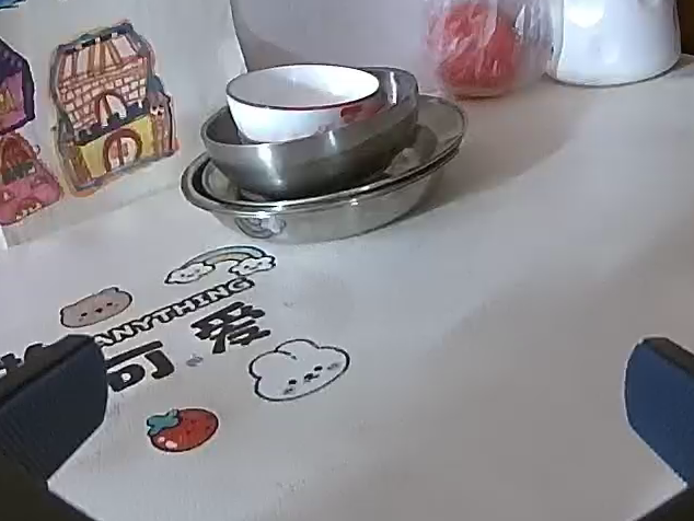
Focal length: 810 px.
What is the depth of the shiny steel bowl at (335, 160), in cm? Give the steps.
Actual size ≈ 11.4 cm
Edge pixels: (215, 166), (418, 113)
Size in the image = √((418 − 215)² + (166 − 113)²) = 210 px
Distance from the camera = focal length × actual size ÷ size in the image = 810 × 11.4 ÷ 210 = 44.0 cm
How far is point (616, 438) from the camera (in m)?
0.246
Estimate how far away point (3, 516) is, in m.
0.061
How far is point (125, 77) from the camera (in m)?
0.517
